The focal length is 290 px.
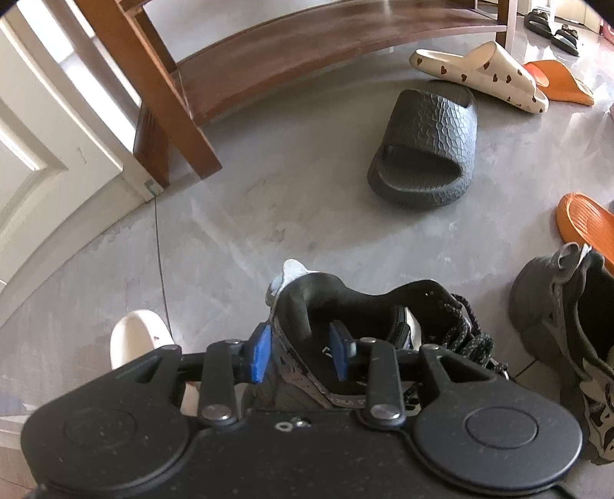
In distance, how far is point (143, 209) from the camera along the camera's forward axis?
0.383 m

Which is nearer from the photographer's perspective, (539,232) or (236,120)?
(539,232)

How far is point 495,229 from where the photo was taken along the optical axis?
248 mm

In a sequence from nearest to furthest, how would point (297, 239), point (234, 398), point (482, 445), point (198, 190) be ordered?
point (482, 445), point (234, 398), point (297, 239), point (198, 190)

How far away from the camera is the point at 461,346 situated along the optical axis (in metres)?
0.134

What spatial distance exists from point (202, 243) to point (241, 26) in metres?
0.540

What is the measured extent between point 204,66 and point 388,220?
373 mm

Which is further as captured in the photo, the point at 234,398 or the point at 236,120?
the point at 236,120

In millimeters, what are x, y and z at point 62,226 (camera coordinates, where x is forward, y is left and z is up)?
(337, 393, 59)

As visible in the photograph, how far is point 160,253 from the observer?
0.334 metres

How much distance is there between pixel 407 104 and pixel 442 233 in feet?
0.461

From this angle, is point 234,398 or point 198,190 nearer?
point 234,398

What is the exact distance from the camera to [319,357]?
0.128 meters

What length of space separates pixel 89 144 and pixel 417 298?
39.7 centimetres

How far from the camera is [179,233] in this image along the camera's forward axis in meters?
0.338

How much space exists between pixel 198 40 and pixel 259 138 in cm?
37.4

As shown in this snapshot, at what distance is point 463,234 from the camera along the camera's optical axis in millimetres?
255

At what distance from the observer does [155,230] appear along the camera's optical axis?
14.00 inches

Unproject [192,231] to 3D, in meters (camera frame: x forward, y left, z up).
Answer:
(0.333, 0.138, 0.038)

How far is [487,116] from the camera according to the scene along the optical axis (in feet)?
1.020

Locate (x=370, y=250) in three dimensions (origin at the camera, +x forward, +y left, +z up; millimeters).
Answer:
(271, -63, 12)

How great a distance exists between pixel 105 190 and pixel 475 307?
1.596 ft

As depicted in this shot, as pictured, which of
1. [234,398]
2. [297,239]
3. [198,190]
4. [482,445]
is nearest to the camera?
[482,445]
